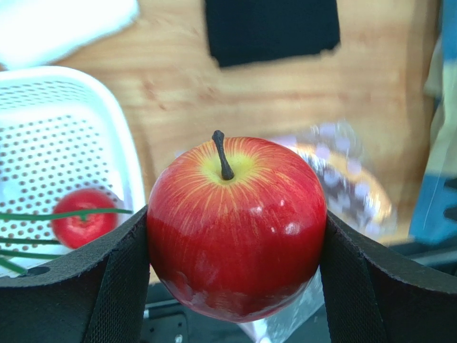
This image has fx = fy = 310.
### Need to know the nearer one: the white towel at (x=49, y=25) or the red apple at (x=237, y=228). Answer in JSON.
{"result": "red apple"}

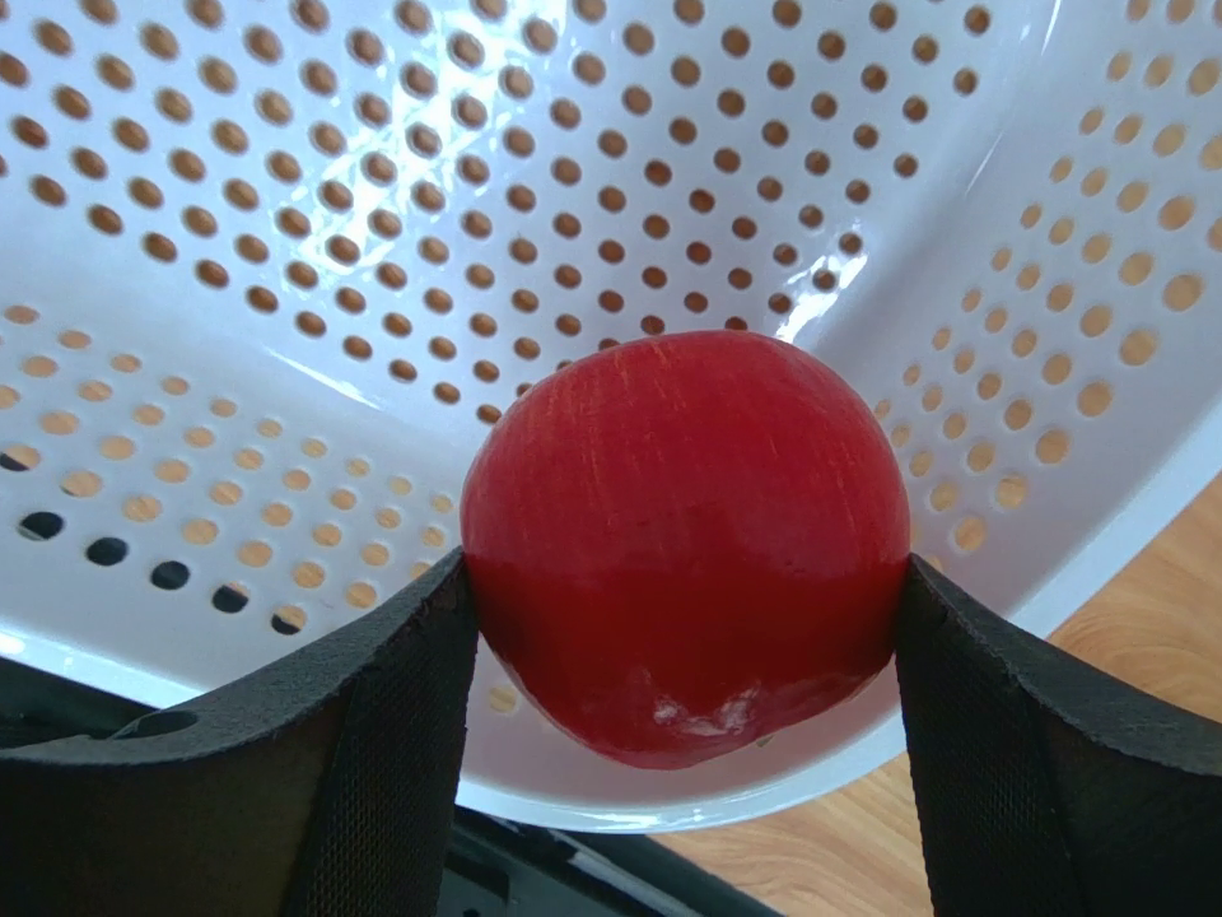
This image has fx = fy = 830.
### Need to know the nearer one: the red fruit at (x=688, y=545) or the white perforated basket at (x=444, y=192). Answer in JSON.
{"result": "red fruit"}

